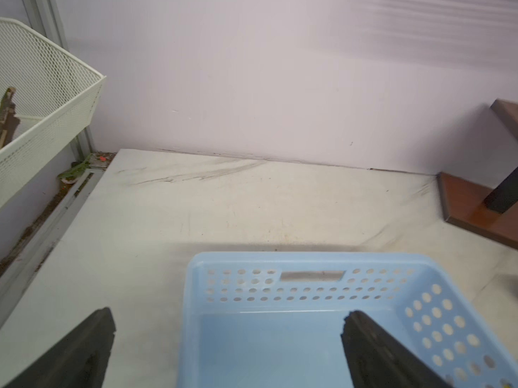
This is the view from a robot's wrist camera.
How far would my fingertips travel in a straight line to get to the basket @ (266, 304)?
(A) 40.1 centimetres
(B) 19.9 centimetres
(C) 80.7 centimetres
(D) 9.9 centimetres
B
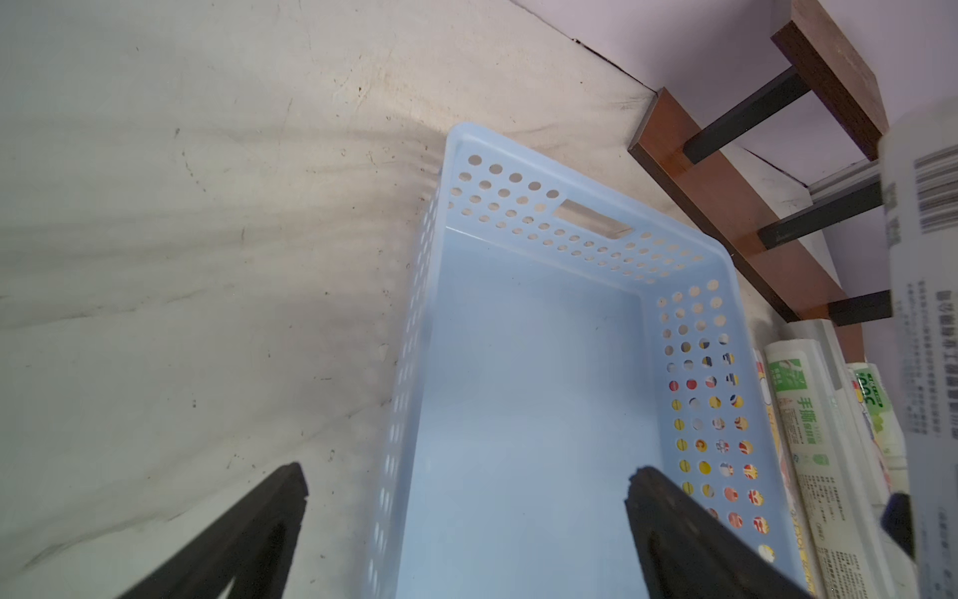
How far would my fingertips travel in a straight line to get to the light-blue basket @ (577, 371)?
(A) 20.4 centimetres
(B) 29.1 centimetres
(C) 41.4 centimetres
A
